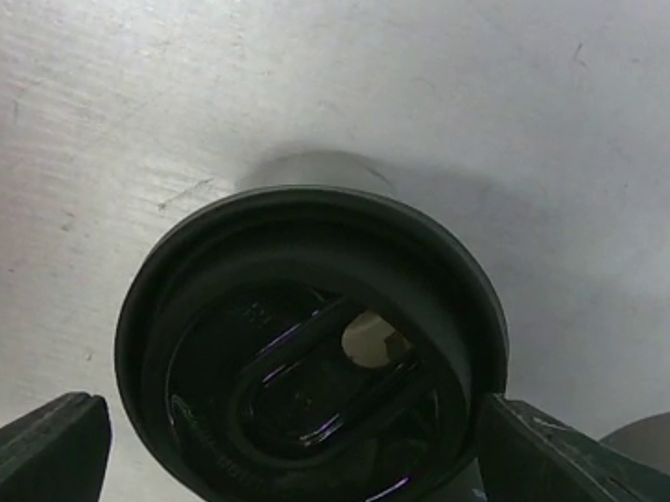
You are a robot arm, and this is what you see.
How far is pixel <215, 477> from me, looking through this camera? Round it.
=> approximately 0.16 m
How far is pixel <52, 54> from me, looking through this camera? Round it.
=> approximately 0.23 m
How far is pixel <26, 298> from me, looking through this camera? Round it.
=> approximately 0.26 m
